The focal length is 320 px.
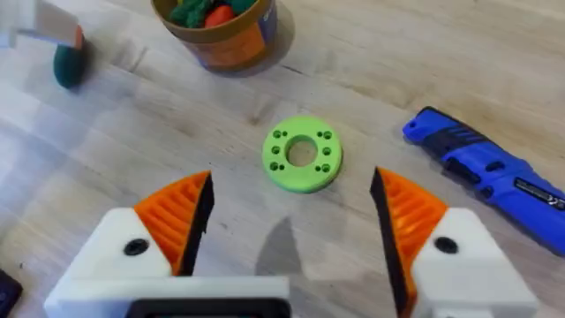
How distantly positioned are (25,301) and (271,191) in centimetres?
31.3

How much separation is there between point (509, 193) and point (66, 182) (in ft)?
1.647

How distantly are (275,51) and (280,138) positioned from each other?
0.133 m

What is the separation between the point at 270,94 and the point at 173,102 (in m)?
0.131

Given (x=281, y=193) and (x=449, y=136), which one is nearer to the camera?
(x=449, y=136)

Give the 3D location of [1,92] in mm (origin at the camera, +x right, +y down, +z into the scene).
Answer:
(-424, -93, 480)

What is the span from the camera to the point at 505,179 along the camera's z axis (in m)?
0.298

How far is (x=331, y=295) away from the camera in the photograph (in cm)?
32.8

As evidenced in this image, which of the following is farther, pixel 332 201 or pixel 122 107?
pixel 122 107

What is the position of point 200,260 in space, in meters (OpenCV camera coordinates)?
(-0.095, 0.117, 0.359)

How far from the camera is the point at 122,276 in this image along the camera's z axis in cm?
10.3

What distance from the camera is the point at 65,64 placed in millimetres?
443

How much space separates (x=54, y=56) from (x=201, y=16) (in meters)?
0.279

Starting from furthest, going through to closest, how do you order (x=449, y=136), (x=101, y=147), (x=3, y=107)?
(x=3, y=107) → (x=101, y=147) → (x=449, y=136)

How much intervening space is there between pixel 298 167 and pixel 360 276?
0.130 metres

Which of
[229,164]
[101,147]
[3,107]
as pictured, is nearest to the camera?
[229,164]

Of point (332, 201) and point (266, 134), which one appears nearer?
point (332, 201)

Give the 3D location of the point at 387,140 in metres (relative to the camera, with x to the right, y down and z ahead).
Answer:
(0.115, -0.017, 0.370)

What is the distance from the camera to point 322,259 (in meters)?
0.340

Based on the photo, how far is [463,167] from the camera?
318mm

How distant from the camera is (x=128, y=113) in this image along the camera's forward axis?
43.4cm

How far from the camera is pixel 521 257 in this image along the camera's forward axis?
1.027ft

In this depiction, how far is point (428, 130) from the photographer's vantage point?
33.1 centimetres
